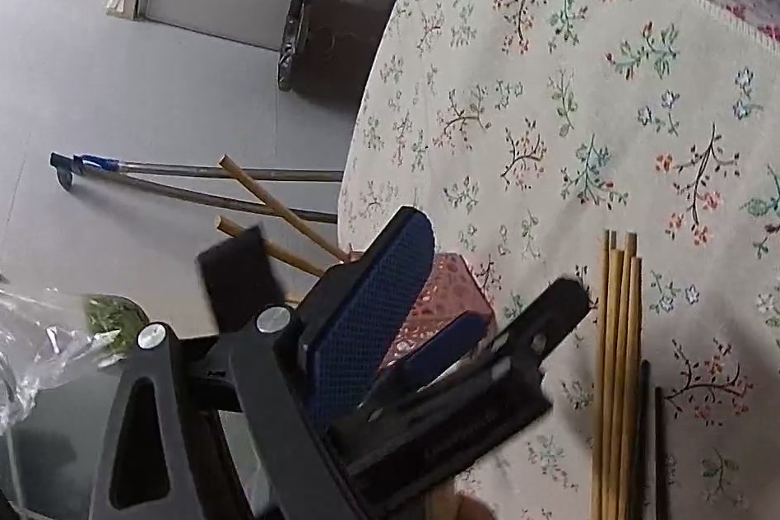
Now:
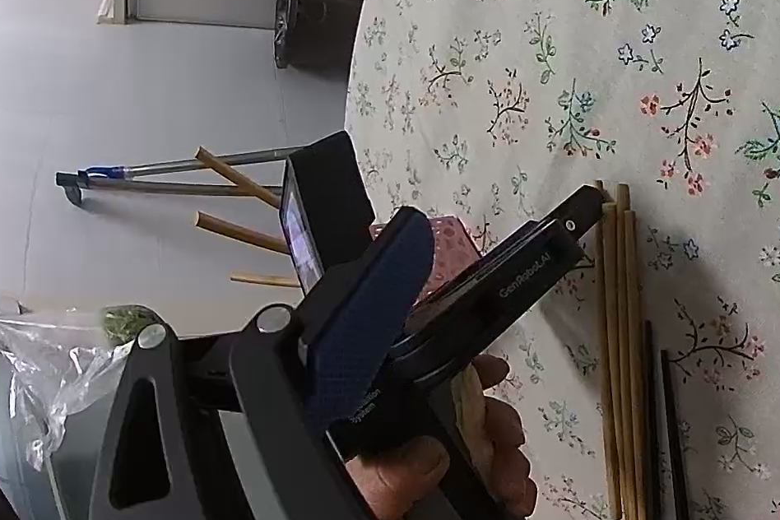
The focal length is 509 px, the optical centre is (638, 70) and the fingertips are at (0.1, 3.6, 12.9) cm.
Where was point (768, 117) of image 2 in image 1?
[771, 179]
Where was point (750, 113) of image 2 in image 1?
[756, 174]
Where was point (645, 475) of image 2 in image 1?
[628, 507]
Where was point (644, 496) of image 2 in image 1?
out of view
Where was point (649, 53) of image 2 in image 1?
[666, 116]
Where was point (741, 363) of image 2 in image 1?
[731, 400]
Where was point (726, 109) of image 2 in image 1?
[734, 170]
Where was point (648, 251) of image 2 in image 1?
[651, 295]
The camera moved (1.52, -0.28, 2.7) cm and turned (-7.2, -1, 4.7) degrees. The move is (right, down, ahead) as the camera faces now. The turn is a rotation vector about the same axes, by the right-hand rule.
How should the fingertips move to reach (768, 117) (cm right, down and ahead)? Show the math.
Match in image 1: (771, 179)
Lens distortion: too large to triangulate
Depth by eye ≈ 19.9 cm
Right of the camera = (x - centre x) * depth / focal length = (768 - 638) * 19.9 / 509 = 5.1 cm
Down from the camera = (y - centre y) * depth / focal length = (117 - 70) * 19.9 / 509 = 1.8 cm
Offset = (right, down, depth) - fingertips = (5.1, 1.8, 19.9) - (0.1, 3.6, 12.9) = (5.0, -1.8, 7.0) cm
Between the fingers? no
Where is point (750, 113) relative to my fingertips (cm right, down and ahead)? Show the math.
Match in image 1: (756, 174)
Lens distortion: too large to triangulate
Depth by eye ≈ 20.6 cm
Right of the camera = (x - centre x) * depth / focal length = (750 - 638) * 20.6 / 509 = 4.5 cm
Down from the camera = (y - centre y) * depth / focal length = (113 - 70) * 20.6 / 509 = 1.7 cm
Offset = (right, down, depth) - fingertips = (4.5, 1.7, 20.6) - (0.1, 3.6, 12.9) = (4.4, -1.9, 7.7) cm
Between the fingers? no
